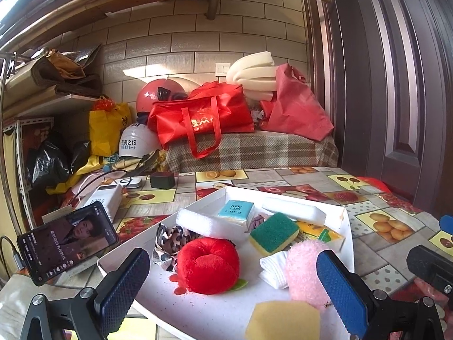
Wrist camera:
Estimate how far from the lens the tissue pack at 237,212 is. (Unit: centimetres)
33.2
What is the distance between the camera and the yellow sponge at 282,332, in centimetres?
12.7
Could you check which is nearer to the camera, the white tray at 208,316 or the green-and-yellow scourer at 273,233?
white tray
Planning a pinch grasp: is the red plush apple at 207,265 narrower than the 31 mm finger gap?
no
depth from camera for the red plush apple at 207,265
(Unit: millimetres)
185
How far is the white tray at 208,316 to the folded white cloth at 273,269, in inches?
3.3
